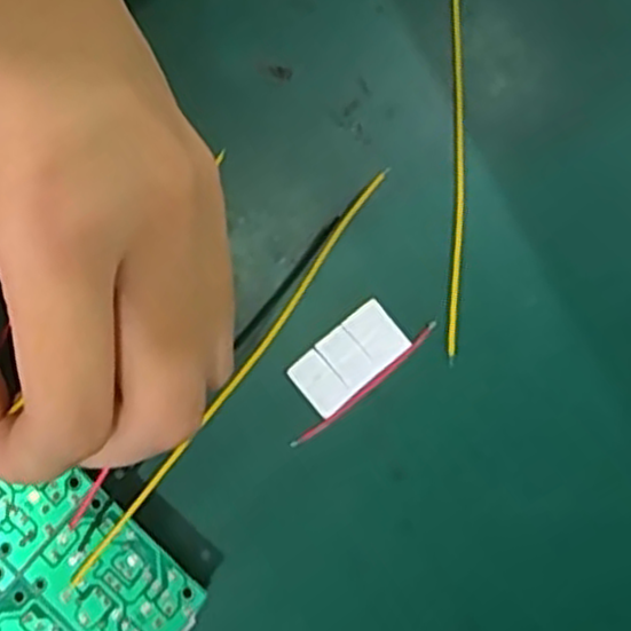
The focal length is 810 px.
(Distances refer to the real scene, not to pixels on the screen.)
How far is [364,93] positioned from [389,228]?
40 mm

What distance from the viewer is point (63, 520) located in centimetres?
19.5

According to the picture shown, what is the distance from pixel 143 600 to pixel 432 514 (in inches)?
2.93

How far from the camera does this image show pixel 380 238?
0.754 feet

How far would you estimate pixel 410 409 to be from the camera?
8.98 inches

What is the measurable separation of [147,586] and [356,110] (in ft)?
0.440

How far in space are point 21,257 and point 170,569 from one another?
0.091m

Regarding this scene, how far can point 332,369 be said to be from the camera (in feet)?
0.733

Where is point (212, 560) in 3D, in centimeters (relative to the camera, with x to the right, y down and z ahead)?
(-2.7, 5.8, 21.5)

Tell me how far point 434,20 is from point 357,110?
1.46 inches

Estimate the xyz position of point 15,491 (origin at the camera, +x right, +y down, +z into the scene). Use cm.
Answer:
(-7.0, 4.1, 19.2)

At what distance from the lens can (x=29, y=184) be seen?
136 millimetres

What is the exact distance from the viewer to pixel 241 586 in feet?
0.709

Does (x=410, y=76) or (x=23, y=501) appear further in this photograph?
(x=410, y=76)

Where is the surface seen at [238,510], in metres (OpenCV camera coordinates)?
(-0.021, 0.046, 0.218)

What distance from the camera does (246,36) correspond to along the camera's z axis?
0.746 feet

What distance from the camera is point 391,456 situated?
226 mm

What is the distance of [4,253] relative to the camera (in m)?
0.141

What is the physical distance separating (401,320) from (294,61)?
0.077 meters
